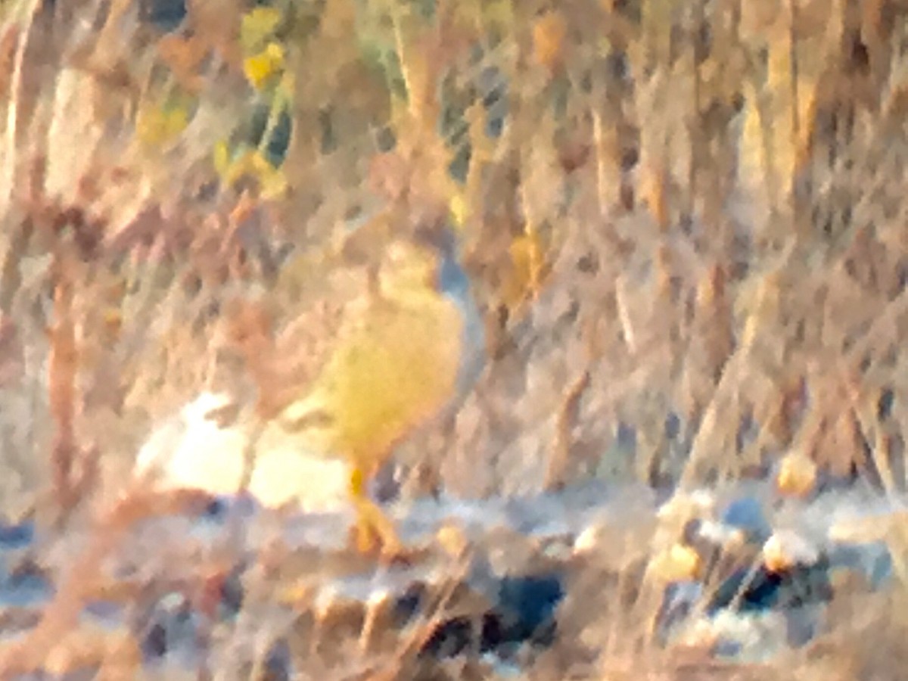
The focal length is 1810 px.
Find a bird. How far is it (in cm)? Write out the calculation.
Location: (345, 395)
Opposite edges: (209, 493), (471, 283)
Apparent size = sqrt((471 - 209)^2 + (493 - 283)^2) = 336 px
Physical size: about 19.0 cm
Distance = focal length * physical size / apparent size = 1810 * 19.0 / 336 = 102.4 cm
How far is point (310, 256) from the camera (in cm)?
102.8
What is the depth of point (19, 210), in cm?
98.5
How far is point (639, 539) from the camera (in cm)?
103.9
